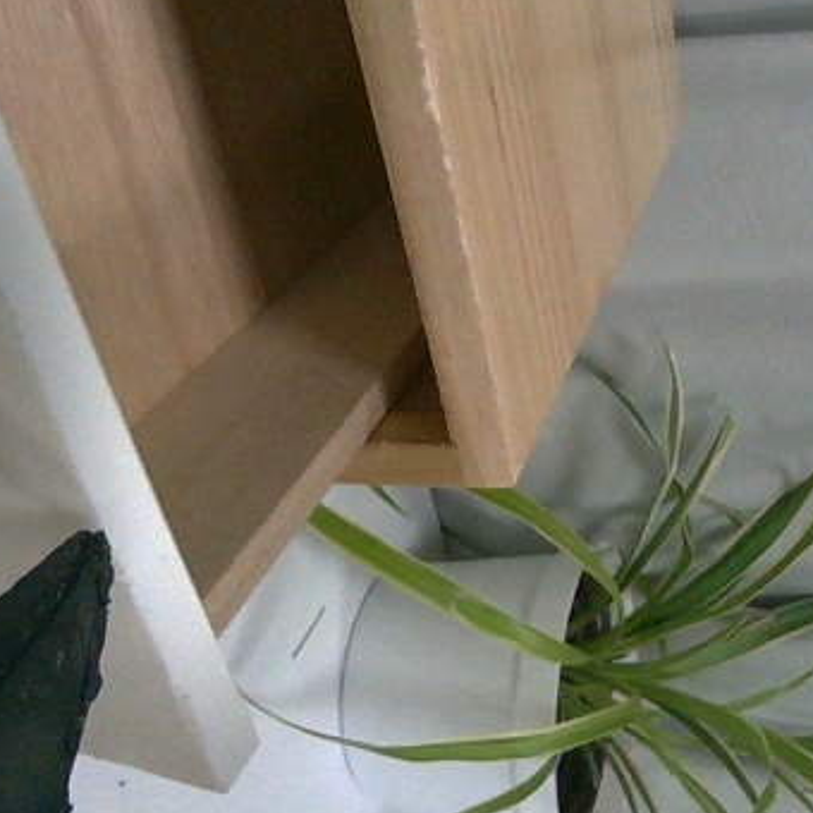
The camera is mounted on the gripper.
(1) To get to the white pot seen at [426, 680] in this view, which way must the striped green plant seen at [630, 708] slide, left or right?
Solution: left
(2) Should the gripper translate right or left in the image frame to decrease separation from the potted plant seen at [543, 680]?
Solution: right
(3) Moving 200 millimetres along the pointing direction, do the gripper's fingertips undershoot the white pot seen at [426, 680]? Write 1 for yes and 0 for no.
Solution: 1
